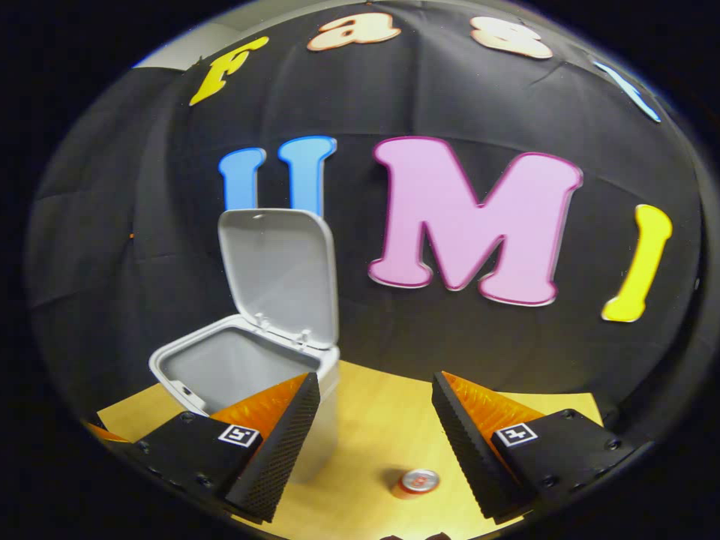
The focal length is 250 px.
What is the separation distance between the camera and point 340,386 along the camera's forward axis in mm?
523

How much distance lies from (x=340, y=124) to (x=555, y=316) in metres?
0.594

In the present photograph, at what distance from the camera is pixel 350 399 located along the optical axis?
0.481 meters

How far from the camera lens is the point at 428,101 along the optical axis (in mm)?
305

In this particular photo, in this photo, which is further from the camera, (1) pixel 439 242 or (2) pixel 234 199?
(2) pixel 234 199

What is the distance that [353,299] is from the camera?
49.8 cm

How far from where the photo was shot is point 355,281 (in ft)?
1.564

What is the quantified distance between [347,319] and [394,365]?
0.593 feet

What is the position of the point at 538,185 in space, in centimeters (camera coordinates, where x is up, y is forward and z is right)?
(16.2, 29.1, 29.1)

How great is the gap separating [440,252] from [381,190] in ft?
0.520

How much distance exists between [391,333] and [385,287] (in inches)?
5.04

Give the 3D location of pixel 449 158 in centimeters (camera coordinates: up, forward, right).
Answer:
(20.6, 32.9, 14.2)

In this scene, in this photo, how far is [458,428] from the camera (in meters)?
0.079

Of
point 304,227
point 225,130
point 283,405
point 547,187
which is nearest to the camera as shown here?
point 283,405

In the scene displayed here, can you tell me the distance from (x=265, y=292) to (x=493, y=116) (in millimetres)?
479

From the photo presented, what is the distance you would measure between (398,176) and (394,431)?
1.809ft

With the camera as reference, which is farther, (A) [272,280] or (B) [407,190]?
(B) [407,190]

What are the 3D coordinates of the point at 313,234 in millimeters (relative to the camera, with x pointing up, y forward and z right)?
(41, 235, -47)

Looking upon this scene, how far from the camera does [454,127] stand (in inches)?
12.18

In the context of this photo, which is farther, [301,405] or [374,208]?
[374,208]

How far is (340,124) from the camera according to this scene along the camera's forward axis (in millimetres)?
366

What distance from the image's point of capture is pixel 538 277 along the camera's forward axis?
345 millimetres

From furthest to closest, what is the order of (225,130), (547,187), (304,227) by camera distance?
1. (225,130)
2. (547,187)
3. (304,227)
